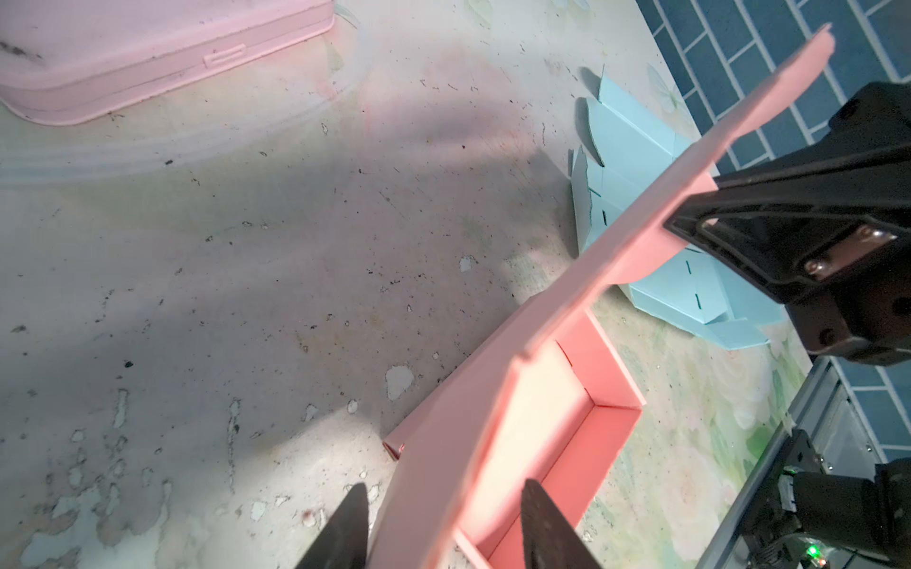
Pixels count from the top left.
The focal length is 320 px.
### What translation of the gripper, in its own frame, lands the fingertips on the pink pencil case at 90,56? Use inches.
6.6 in to the left, 4.8 in up, 5.1 in forward

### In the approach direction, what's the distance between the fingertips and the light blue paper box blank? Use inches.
11.2 in

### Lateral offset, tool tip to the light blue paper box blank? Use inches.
12.0 in to the right

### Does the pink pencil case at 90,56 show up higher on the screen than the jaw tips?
yes

